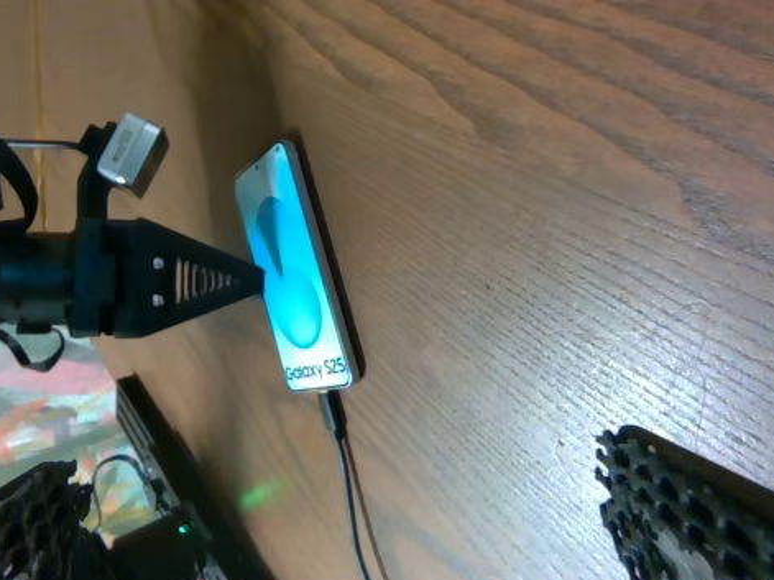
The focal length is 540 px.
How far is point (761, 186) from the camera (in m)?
0.149
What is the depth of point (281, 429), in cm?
37.5
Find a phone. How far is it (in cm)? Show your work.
Position in the image: (304, 313)
Edge pixels: (263, 156), (327, 389)
Span in the image = √((327 - 263)² + (389 - 156)²) = 242 px
Real span ≈ 14.2 cm
Depth = focal length × real span / span in the image = 540 × 14.2 / 242 = 31.7 cm
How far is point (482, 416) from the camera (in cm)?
23.8
